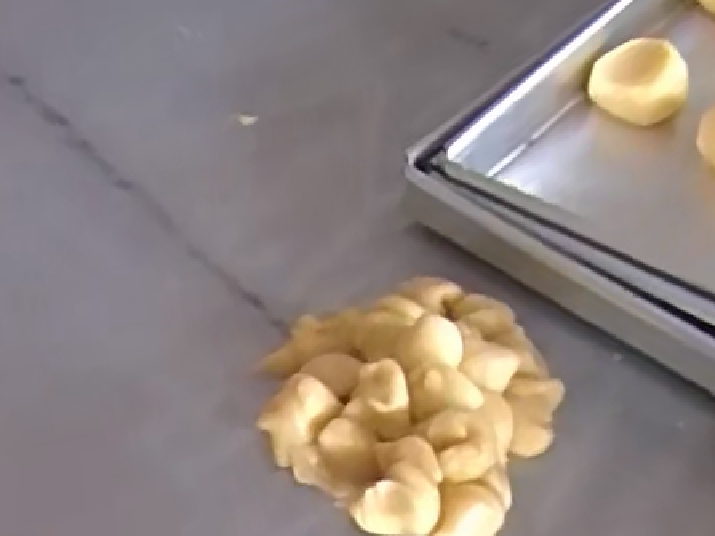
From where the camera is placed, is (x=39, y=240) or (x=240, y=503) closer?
(x=240, y=503)

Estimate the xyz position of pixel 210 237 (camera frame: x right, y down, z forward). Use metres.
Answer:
(-0.058, -0.012, 0.425)

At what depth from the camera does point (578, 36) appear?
0.446 meters

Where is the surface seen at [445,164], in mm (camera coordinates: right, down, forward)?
(33, -39, 405)

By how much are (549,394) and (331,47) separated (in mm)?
235

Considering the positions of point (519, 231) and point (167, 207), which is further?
point (167, 207)

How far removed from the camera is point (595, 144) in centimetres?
46.4

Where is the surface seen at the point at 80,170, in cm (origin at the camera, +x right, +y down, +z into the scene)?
(-11.7, -4.1, 45.6)

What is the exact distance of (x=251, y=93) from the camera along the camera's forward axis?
0.503m

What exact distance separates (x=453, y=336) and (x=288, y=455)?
6.6cm

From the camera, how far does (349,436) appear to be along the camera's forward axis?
1.129 feet

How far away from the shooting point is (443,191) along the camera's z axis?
0.403m

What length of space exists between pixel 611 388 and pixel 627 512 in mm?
49

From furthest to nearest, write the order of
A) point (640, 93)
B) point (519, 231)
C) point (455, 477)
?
point (640, 93), point (519, 231), point (455, 477)

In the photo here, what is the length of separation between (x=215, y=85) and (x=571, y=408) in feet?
0.795

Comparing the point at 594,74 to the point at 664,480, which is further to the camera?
the point at 594,74

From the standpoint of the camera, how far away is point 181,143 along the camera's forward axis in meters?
0.476

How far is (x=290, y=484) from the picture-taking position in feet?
1.158

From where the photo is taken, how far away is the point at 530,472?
356 millimetres

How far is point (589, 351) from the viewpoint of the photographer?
1.284 ft

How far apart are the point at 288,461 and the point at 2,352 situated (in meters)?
0.119

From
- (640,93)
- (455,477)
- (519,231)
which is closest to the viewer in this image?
(455,477)

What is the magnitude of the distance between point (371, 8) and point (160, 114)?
0.121 metres
